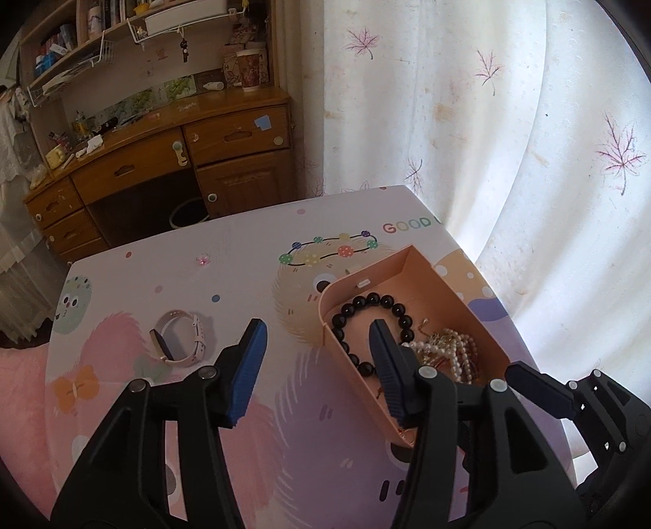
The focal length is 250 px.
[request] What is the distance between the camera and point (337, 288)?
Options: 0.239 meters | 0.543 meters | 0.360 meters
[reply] 0.239 meters
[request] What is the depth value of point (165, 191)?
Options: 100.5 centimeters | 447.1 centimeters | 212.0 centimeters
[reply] 100.5 centimeters
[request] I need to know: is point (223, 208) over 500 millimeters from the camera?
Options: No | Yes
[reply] Yes
